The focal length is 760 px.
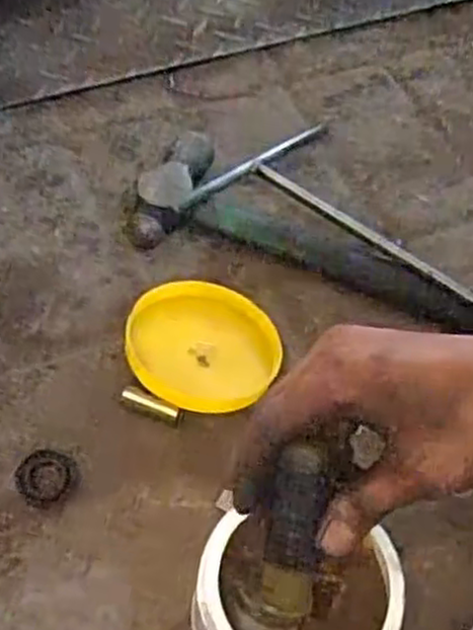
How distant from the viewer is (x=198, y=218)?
596 mm

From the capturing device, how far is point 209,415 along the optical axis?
50.3 cm

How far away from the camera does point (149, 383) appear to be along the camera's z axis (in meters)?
0.493

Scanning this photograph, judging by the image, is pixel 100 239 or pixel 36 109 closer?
pixel 100 239

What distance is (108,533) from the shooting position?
46.1cm

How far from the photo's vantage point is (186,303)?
1.808ft

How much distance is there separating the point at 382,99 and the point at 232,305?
0.293m

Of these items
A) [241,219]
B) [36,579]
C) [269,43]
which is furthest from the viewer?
[269,43]

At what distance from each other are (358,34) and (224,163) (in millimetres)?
211

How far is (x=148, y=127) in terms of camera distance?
685 millimetres

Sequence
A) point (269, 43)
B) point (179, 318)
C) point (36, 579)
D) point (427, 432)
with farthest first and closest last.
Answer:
point (269, 43) > point (179, 318) > point (36, 579) > point (427, 432)

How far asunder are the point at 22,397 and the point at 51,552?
0.113 metres

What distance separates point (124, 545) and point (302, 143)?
378 millimetres

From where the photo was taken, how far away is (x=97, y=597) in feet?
1.446

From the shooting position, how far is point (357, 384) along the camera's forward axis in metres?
0.321

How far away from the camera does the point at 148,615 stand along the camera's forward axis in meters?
0.438

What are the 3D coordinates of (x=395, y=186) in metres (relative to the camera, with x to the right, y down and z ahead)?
(0.134, -0.108, 0.655)

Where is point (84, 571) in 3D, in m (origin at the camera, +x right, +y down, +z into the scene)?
(-0.092, 0.155, 0.448)

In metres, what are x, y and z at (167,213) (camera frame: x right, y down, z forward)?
(-0.053, -0.077, 0.582)

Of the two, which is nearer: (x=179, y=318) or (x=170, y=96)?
(x=179, y=318)

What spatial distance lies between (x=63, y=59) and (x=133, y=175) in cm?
15.8

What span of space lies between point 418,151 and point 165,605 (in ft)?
1.468
